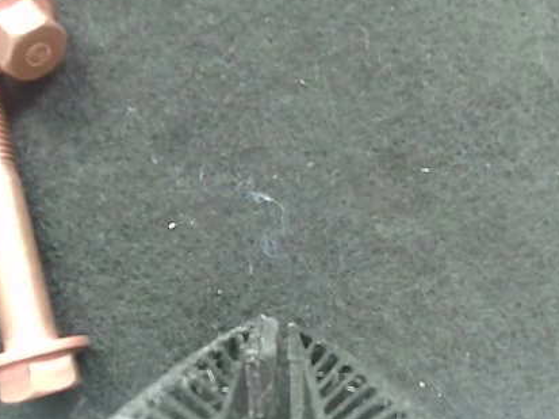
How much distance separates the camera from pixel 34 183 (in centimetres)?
14.2

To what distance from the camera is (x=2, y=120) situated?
5.52 inches

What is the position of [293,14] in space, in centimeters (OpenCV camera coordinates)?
(0.3, -4.4, 14.1)

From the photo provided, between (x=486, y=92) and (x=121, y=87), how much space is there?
3.22 inches

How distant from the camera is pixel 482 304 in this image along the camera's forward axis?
13.1 centimetres

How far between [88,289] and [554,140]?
0.107 meters

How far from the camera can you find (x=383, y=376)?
131 mm

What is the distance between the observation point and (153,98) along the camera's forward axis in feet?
0.466

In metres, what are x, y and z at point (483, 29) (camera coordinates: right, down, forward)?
(0.045, -0.040, 0.137)

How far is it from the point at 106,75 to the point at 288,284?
63 millimetres

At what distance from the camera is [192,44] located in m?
0.142

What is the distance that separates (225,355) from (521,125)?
0.080 metres

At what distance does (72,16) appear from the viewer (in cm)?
14.6

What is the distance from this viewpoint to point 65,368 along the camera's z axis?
126 millimetres

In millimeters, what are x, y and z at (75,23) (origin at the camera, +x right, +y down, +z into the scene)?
(-47, -42, 146)

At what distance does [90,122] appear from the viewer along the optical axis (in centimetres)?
14.3

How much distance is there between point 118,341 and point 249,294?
0.031 m

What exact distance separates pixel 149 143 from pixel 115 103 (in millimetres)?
12
